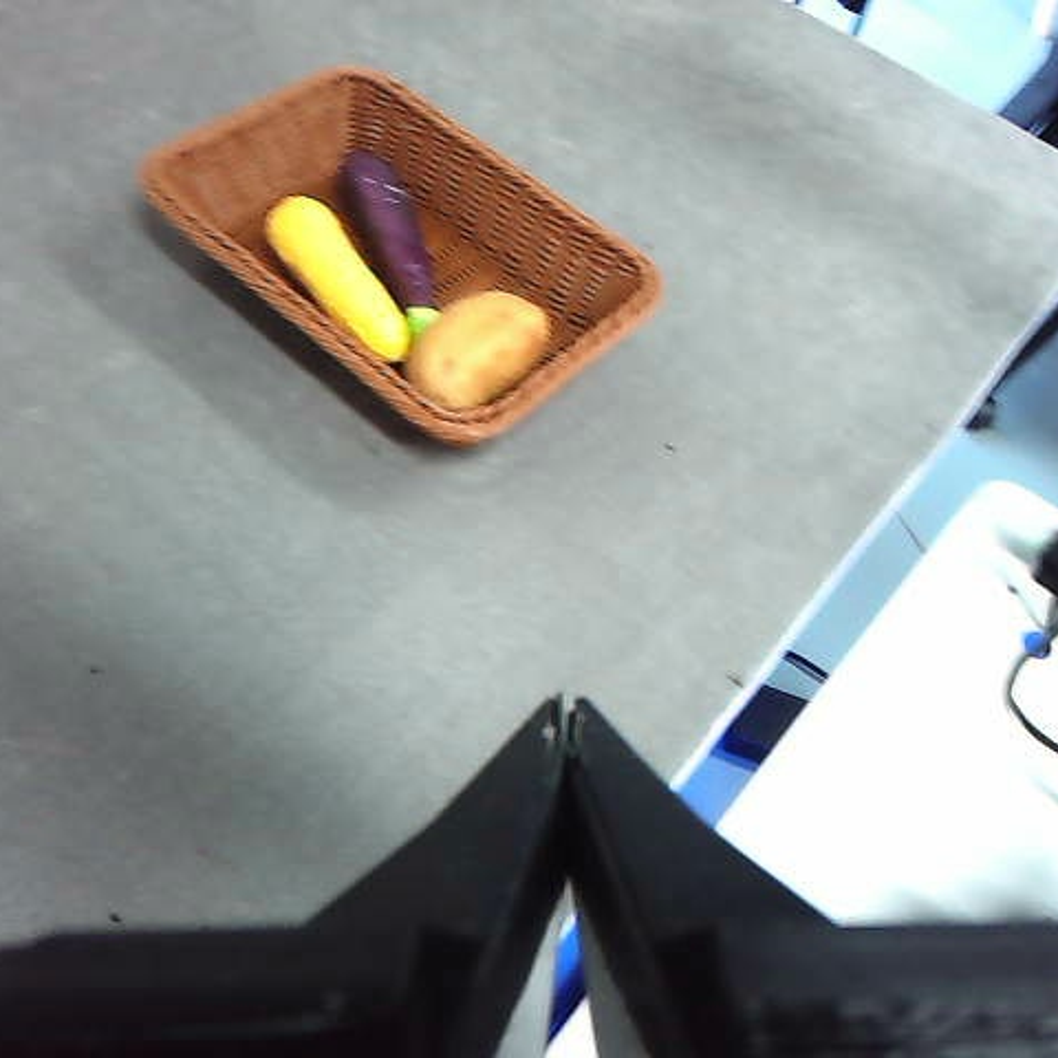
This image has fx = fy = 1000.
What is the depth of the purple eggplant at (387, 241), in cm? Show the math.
True size ≈ 3.6 cm
Edges: (368, 251), (418, 226)
Apparent size = sqrt((418 - 368)^2 + (251 - 226)^2) = 56 px
Depth = focal length * true size / apparent size = 1000 * 3.6 / 56 = 64.3 cm
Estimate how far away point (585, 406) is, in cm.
63.1
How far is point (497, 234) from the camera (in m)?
0.67
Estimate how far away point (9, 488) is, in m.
0.54
